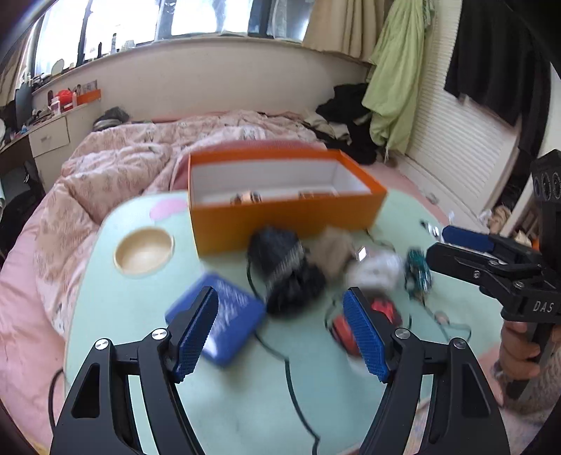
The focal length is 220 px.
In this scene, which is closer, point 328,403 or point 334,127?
point 328,403

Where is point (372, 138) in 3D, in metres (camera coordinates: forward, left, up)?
(1.049, -0.526, 0.545)

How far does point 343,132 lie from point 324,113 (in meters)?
0.204

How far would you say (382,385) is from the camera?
138mm

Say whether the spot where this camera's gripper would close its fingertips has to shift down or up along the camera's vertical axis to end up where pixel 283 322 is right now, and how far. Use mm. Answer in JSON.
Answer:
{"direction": "down", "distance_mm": 43}

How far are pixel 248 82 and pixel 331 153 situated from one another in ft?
3.869

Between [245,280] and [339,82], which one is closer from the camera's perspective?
[245,280]

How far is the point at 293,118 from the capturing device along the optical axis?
127.7cm

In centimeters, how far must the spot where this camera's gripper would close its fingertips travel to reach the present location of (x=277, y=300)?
5.2

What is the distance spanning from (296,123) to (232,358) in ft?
4.030

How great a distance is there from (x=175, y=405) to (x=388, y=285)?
0.196 metres

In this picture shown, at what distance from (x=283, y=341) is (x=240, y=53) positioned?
146.6 centimetres

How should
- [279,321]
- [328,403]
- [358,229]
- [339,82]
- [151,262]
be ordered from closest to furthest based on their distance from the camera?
1. [328,403]
2. [279,321]
3. [151,262]
4. [358,229]
5. [339,82]

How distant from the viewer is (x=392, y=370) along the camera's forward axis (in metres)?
0.056

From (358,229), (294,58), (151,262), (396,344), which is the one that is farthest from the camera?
(294,58)

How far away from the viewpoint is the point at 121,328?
144 mm

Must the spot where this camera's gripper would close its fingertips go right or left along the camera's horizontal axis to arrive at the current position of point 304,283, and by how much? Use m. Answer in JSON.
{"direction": "right", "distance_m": 0.022}

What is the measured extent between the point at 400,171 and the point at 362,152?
272 millimetres

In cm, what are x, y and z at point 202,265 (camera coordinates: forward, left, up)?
(21.6, 8.1, -3.3)

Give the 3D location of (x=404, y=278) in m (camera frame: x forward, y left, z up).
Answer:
(0.236, -0.158, -0.055)

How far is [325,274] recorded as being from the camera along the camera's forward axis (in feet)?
0.642

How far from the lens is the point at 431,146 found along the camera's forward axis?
843 mm

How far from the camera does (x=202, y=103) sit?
1.136 meters

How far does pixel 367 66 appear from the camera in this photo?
1109 mm

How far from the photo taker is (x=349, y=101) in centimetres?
110.1

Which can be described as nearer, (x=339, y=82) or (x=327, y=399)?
(x=327, y=399)

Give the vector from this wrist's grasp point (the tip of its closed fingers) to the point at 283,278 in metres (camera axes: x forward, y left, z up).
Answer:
(0.051, -0.004, -0.003)
